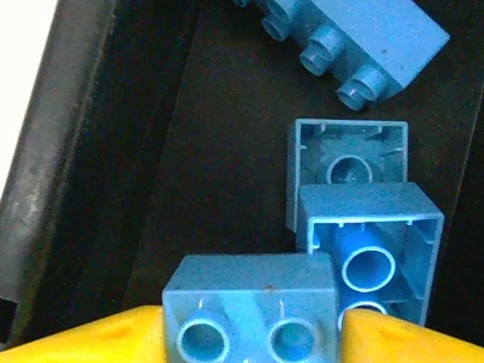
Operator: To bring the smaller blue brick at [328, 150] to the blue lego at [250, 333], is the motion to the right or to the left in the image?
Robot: left
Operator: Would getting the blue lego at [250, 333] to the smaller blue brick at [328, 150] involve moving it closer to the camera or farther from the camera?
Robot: farther
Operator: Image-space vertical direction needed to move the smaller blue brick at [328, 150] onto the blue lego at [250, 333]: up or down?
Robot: down
